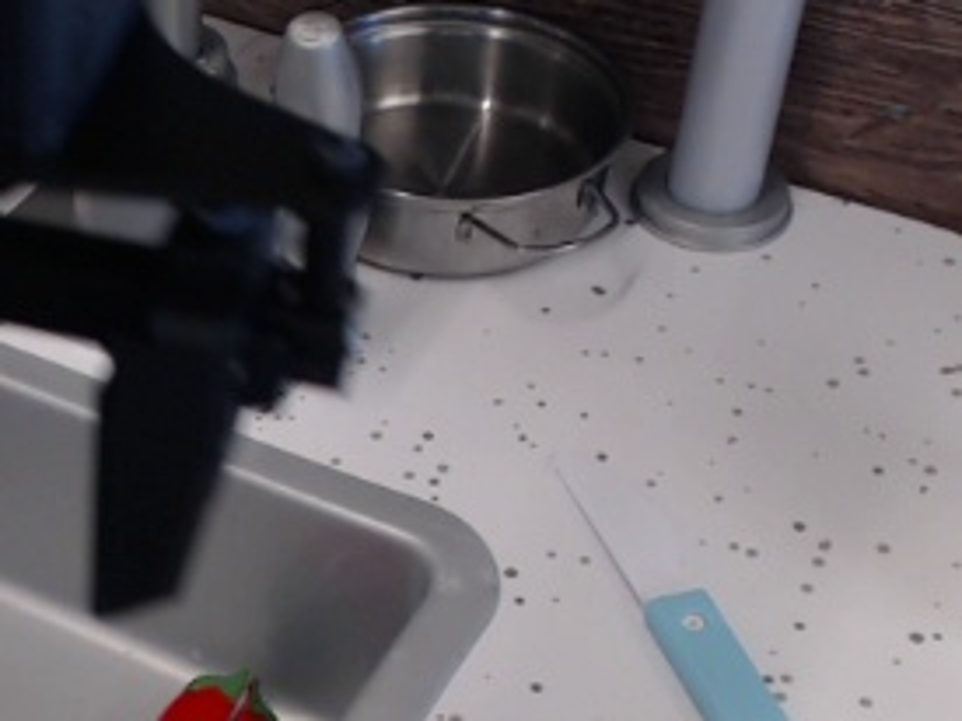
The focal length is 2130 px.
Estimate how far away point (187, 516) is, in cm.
27.0
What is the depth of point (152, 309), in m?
0.249
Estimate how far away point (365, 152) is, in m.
0.246
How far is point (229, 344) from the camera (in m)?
0.253
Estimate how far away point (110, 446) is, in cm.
26.3
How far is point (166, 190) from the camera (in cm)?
24.2
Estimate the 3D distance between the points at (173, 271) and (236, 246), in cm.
0.8
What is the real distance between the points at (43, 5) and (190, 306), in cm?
3.9
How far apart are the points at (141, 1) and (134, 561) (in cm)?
7.1
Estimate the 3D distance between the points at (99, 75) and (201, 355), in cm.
3.8
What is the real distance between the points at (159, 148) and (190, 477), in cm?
4.1
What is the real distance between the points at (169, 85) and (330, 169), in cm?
2.6
